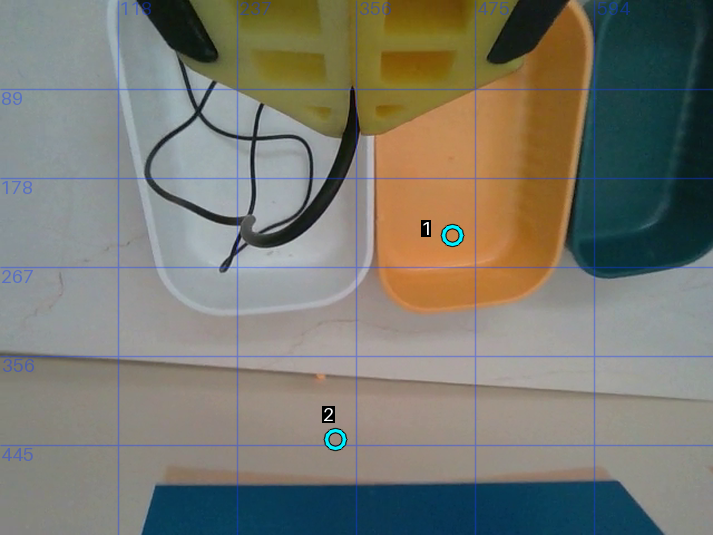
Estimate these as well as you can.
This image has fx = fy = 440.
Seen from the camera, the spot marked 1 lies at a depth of 42.2 cm.
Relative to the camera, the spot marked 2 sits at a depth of 39.8 cm.
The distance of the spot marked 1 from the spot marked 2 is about 21.9 cm.
